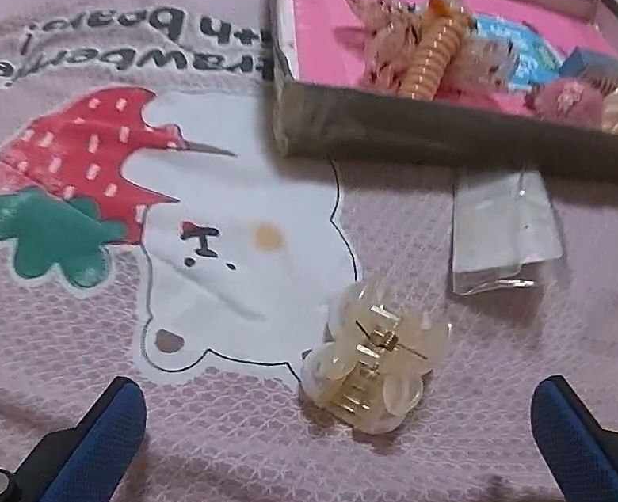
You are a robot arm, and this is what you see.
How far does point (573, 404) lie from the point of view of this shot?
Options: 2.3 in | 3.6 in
3.6 in
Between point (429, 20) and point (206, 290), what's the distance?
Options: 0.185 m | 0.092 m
0.185 m
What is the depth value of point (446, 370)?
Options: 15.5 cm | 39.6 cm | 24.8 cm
15.5 cm
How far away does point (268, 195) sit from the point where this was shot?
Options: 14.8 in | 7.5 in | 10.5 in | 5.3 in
7.5 in
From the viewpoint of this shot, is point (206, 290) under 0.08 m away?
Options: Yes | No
No
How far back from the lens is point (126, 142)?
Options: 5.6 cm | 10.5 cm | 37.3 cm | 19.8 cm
19.8 cm
